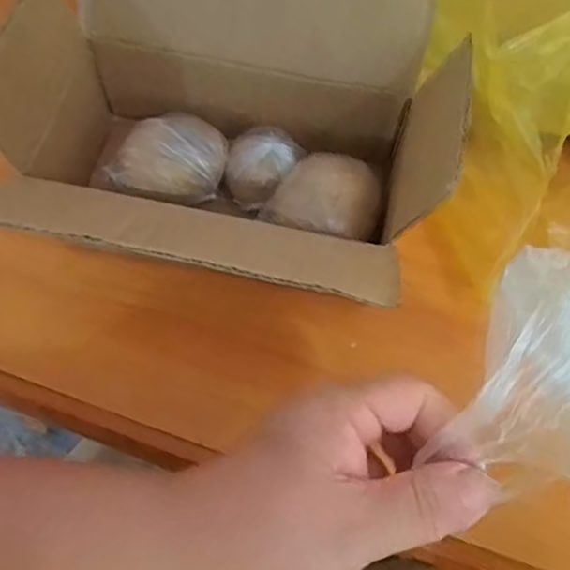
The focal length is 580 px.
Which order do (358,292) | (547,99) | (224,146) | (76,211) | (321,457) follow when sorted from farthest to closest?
(224,146) → (547,99) → (76,211) → (358,292) → (321,457)

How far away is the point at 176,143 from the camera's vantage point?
1.174 ft

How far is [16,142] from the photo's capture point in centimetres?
30.4

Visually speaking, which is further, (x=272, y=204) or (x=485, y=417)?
(x=272, y=204)

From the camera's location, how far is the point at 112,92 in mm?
402

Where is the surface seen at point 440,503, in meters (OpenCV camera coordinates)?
(0.050, 0.071, 0.188)

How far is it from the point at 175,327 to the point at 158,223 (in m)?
0.09

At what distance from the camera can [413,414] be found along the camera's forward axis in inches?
8.11

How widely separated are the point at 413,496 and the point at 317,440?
36 mm

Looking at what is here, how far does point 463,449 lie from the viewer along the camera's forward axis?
20.2cm

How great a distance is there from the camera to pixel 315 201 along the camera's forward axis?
33.6 centimetres

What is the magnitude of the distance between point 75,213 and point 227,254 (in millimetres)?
82

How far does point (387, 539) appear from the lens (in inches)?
7.30

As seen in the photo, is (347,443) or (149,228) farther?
(149,228)

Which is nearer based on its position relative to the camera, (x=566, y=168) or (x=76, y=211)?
(x=76, y=211)

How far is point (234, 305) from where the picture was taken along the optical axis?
351 millimetres

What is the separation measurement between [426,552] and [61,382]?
0.23 meters

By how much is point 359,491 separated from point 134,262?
23.6 centimetres

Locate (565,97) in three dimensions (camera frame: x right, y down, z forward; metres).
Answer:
(0.156, -0.104, 0.322)

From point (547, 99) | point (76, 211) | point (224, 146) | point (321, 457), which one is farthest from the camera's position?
point (224, 146)

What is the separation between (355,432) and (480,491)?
0.147ft

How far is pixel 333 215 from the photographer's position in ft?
1.08

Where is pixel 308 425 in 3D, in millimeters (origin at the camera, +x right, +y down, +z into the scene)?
(8, 46, 192)
